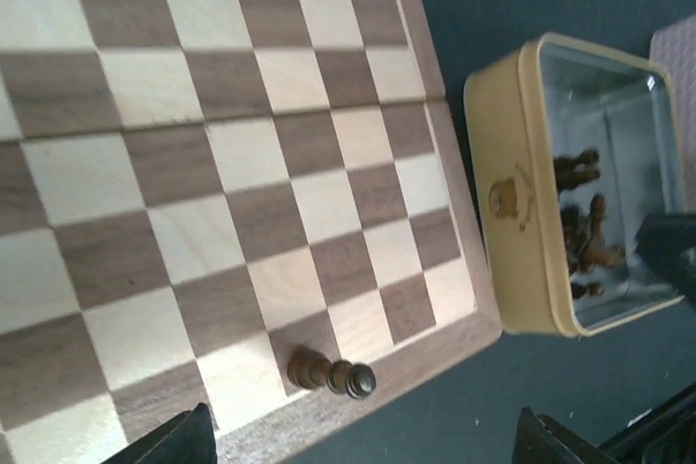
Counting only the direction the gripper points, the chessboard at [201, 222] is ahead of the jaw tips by 9.8 centimetres.
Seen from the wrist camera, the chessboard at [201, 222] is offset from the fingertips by 6.5 centimetres left.
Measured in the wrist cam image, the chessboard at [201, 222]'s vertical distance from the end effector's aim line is 1.5 centimetres up.
